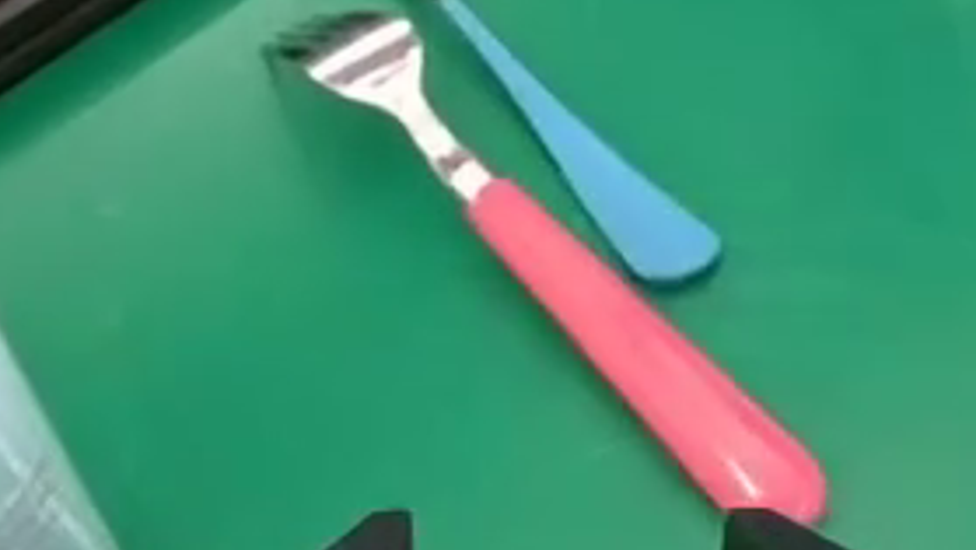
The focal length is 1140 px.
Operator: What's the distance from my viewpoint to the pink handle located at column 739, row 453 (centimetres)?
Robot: Approx. 21 centimetres
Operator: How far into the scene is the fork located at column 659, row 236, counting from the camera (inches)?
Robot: Approx. 10 inches
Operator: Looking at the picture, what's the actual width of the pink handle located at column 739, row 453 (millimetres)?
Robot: Approx. 17 millimetres
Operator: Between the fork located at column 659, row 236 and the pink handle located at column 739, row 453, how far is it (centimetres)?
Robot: Approx. 6 centimetres
